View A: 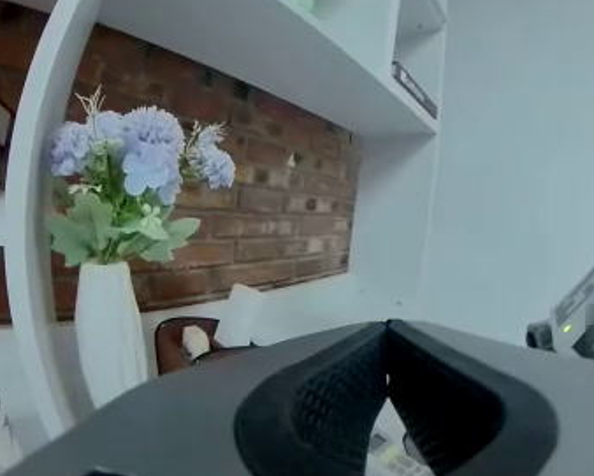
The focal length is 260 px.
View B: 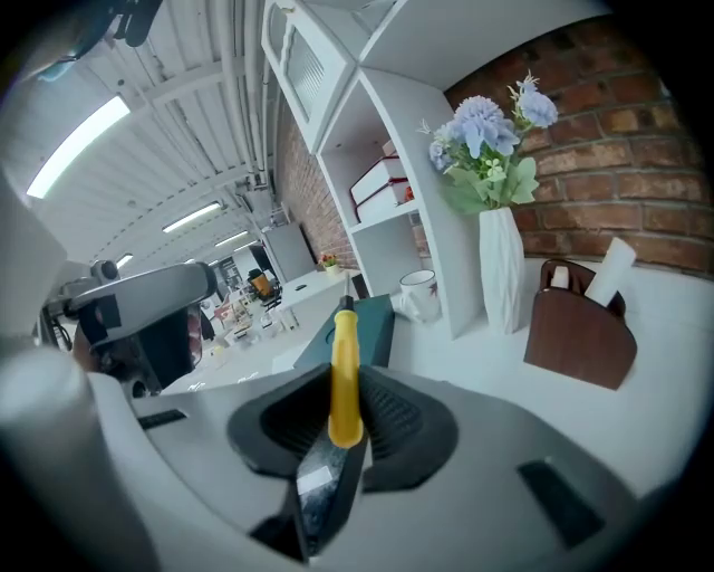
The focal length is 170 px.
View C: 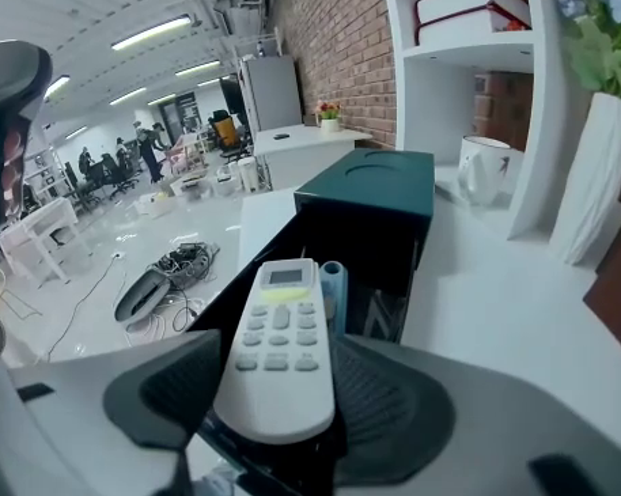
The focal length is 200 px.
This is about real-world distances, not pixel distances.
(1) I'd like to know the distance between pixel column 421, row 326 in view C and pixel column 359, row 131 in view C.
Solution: 125.1 centimetres.
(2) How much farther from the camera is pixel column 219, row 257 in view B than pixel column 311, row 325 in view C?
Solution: 312.2 centimetres.
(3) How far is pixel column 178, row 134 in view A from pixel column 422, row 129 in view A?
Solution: 55.3 centimetres.
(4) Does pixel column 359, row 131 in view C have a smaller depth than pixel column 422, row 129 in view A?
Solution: No.
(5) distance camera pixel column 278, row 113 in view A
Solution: 61.1 centimetres.
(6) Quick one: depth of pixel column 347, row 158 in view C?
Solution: 33.0 centimetres.
